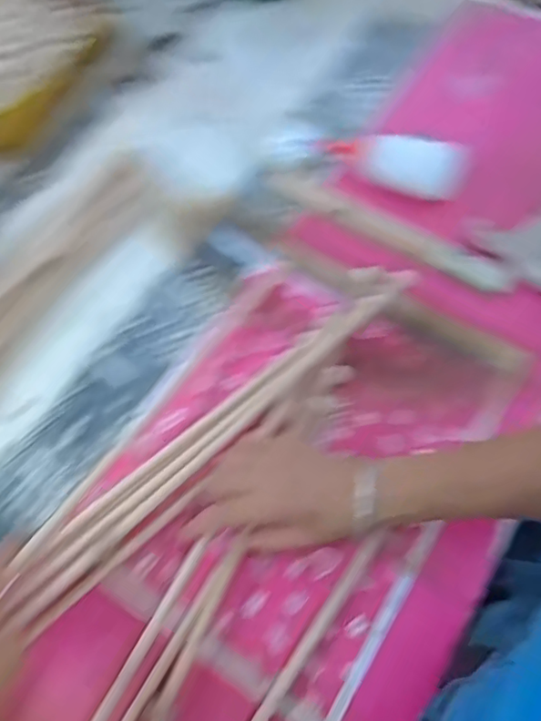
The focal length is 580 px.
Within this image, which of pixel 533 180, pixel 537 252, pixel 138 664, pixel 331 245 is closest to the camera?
pixel 138 664

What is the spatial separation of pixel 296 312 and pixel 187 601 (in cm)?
30.7

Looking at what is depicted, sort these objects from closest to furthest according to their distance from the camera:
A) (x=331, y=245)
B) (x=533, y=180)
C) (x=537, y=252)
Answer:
(x=537, y=252) → (x=331, y=245) → (x=533, y=180)

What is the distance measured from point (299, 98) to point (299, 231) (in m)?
0.233

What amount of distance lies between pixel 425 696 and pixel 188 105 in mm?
742

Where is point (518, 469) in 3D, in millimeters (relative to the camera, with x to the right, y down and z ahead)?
(190, 83, 441)

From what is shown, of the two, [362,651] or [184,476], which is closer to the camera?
[362,651]

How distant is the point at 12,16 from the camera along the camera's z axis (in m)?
0.784

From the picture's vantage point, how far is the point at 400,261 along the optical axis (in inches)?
25.64

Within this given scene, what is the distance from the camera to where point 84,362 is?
0.616 metres

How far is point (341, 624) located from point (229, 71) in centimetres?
73.2

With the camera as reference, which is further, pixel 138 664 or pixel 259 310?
pixel 259 310

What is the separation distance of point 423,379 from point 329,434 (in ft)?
0.364

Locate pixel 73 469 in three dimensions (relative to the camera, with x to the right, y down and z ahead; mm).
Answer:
(-190, 105, 555)

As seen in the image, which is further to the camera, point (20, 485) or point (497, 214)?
point (497, 214)

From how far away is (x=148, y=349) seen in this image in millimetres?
618

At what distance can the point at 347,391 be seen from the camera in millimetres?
573

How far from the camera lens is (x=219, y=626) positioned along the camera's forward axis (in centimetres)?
48.6

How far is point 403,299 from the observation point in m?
0.596

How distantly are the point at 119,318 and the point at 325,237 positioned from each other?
0.830 feet

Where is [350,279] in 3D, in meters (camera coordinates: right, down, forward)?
(0.085, -0.087, 0.619)

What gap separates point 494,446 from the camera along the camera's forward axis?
456 mm

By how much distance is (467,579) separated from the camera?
0.483m
